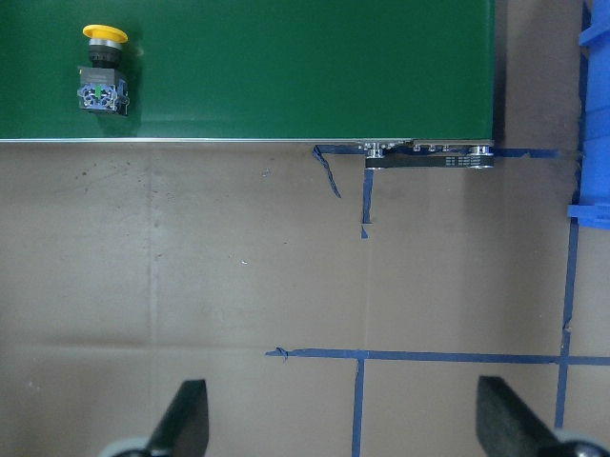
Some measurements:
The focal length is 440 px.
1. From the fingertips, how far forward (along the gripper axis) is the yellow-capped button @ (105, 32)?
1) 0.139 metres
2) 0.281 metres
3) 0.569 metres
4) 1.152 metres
2) 0.281 metres
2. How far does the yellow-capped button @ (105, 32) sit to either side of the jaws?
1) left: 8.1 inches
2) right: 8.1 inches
1) left: 8.1 inches
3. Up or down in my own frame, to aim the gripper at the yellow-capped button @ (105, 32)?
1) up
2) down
1) up
